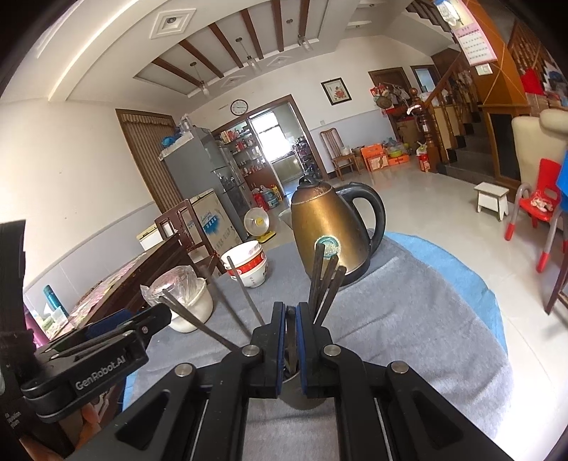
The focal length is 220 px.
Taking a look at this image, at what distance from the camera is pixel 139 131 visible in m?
2.14

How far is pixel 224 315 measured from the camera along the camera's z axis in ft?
1.79

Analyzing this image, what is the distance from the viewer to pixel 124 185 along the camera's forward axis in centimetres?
176.9

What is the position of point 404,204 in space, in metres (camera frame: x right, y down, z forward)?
(1.218, -0.481, 2.017)

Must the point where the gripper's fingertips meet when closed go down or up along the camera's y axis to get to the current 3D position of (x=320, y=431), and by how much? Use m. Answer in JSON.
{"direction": "down", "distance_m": 0.197}

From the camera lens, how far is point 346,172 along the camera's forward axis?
13.712 feet

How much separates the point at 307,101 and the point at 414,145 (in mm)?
2322

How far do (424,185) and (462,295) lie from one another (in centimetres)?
251.8

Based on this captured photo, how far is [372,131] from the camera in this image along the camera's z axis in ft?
12.71

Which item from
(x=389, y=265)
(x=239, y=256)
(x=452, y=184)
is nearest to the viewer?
(x=389, y=265)

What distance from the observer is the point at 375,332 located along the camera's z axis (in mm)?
315

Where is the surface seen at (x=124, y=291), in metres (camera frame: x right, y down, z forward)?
(-0.538, 0.135, 0.567)

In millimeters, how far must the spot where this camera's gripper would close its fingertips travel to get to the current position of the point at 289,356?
28

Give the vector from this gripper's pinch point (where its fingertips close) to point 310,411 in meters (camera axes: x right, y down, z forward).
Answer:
(0.030, 0.186, 0.112)

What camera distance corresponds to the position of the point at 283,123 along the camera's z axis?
13.486 feet

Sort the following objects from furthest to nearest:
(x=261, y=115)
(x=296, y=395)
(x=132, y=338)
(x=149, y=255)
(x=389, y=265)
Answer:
(x=261, y=115)
(x=149, y=255)
(x=389, y=265)
(x=296, y=395)
(x=132, y=338)

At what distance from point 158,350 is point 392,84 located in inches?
216.44

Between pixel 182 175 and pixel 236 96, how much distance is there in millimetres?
2371

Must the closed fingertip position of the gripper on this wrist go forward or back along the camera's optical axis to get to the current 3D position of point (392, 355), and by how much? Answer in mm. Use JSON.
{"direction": "forward", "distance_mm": 136}

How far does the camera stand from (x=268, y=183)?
4443 millimetres

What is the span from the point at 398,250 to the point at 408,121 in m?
4.37

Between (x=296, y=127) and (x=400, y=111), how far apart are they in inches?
93.53

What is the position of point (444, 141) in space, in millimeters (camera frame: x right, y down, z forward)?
(2078, -1446, 2063)

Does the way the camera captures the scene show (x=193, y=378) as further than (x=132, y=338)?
No

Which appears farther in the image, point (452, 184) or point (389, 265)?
point (452, 184)

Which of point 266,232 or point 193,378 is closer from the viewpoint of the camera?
point 193,378

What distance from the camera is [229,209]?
2.83 meters
